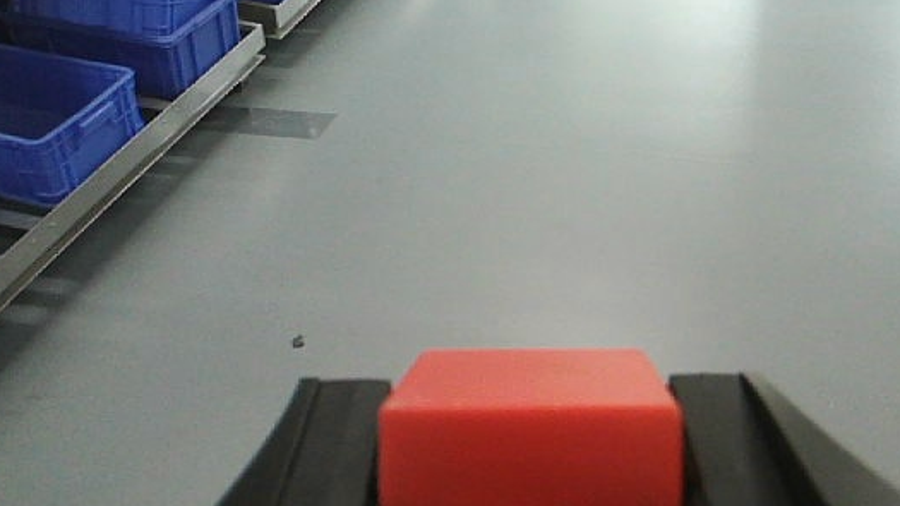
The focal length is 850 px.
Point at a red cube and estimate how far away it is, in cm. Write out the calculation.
Position in the image: (532, 463)
Edges: (381, 496), (681, 496)
Size in the image = 681 − 381 = 300 px
Actual size ≈ 3.3 cm
Distance from the camera = focal length × actual size / size in the image = 850 × 3.3 / 300 = 9.3 cm
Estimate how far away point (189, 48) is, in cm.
196.9
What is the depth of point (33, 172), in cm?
165.0
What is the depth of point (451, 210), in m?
1.897
